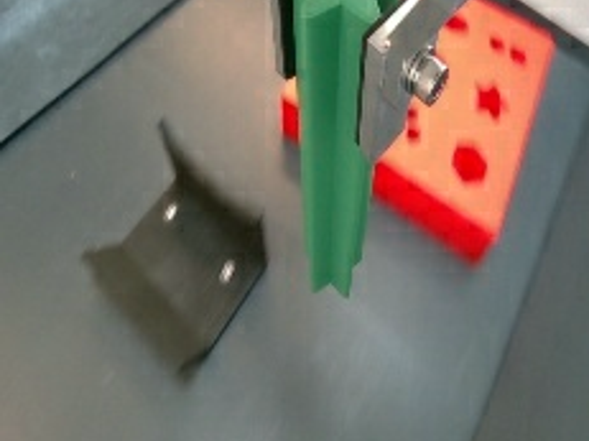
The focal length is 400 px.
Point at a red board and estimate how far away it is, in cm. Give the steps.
Location: (455, 166)
Edges: (424, 229), (525, 20)
Size in the image = √((525 − 424)² + (229 − 20)²) = 232 px
Real size ≈ 23.6 cm
Distance = focal length × real size ÷ size in the image = 400 × 23.6 ÷ 232 = 40.7 cm
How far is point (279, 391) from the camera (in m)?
0.332
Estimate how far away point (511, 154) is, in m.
0.385
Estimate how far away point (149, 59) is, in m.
0.483
